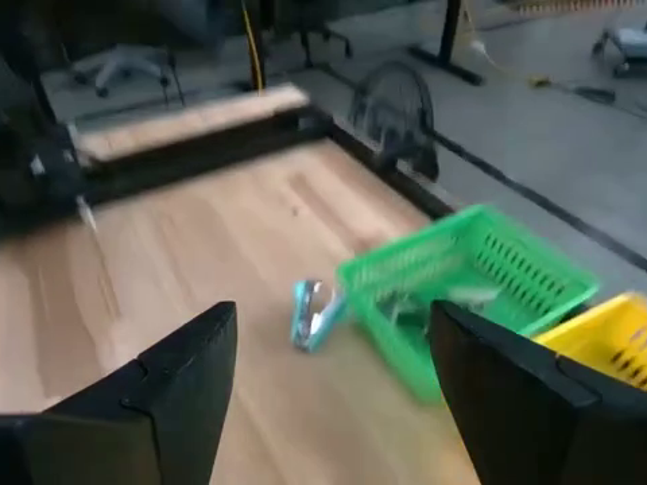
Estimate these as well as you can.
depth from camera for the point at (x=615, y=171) That's 82.0 inches.
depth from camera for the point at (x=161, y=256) That's 16.5 inches.
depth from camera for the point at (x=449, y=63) That's 116.1 inches.
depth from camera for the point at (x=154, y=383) That's 2.5 inches.
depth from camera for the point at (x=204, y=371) That's 3.0 inches.
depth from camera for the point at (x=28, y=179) That's 16.7 inches.
